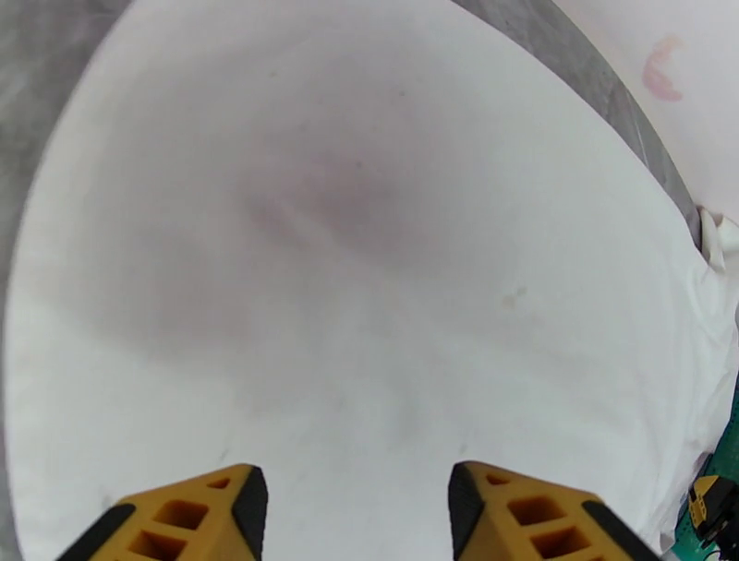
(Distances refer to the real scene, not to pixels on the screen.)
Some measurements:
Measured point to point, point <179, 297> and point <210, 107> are 66 millimetres apart.
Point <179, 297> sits 118 millimetres from the camera.
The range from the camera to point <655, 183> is 203 millimetres.
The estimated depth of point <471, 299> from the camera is 154 millimetres.
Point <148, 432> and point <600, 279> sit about 226 millimetres from each other.
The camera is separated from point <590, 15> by 161 millimetres.
